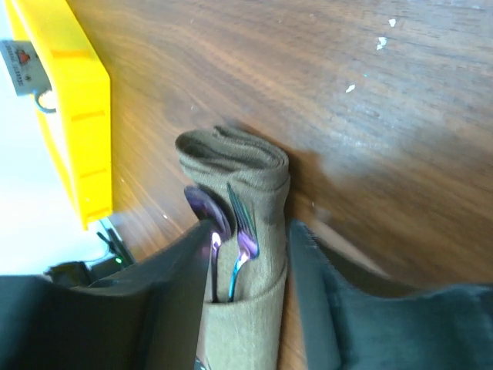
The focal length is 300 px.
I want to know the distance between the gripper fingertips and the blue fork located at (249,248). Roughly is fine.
38 millimeters
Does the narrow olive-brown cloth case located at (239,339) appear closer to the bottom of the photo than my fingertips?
Yes
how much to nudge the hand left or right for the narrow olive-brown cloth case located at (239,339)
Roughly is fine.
Left 9 millimeters
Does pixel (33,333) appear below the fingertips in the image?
Yes
